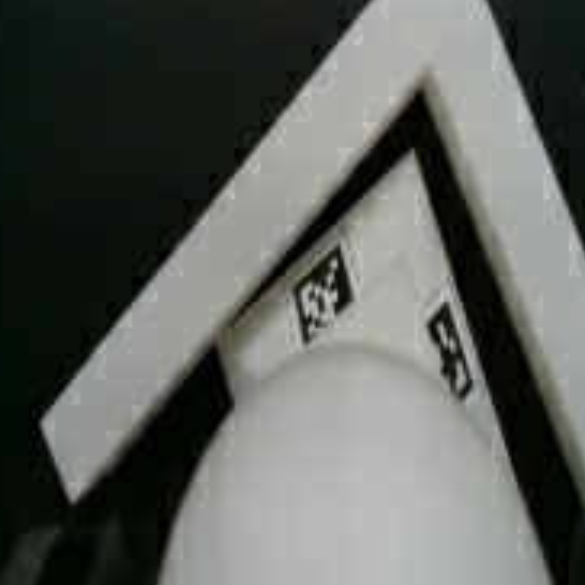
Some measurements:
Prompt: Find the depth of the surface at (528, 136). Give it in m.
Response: 0.154

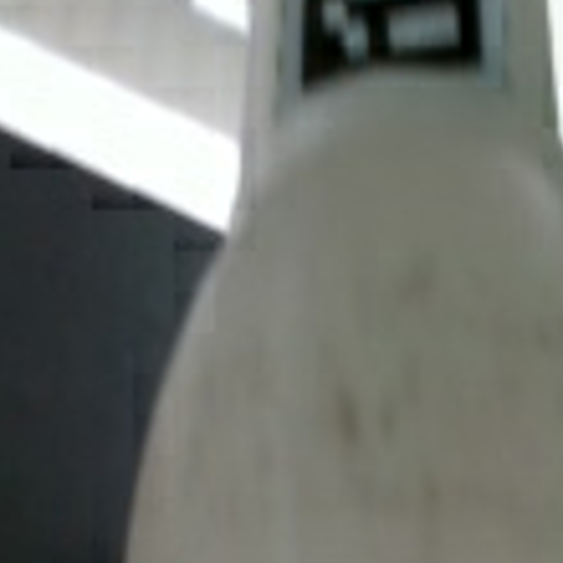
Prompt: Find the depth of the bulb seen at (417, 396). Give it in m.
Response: 0.062

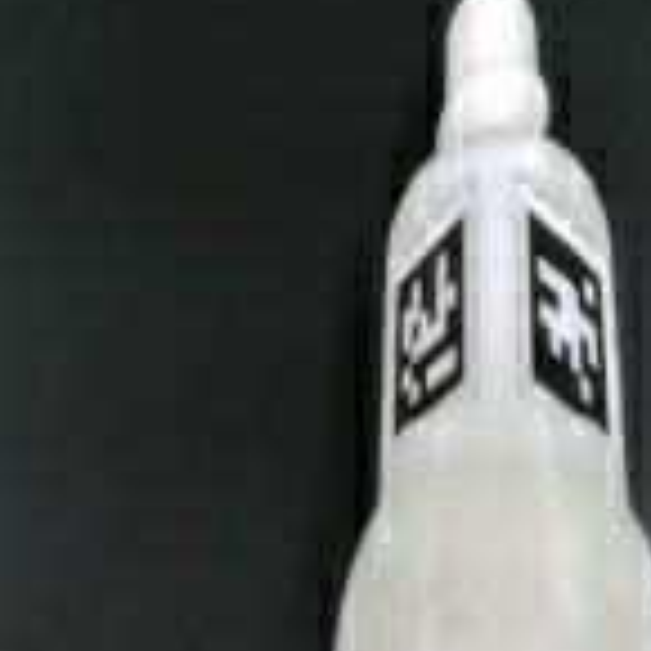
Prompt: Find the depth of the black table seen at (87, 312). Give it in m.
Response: 0.188

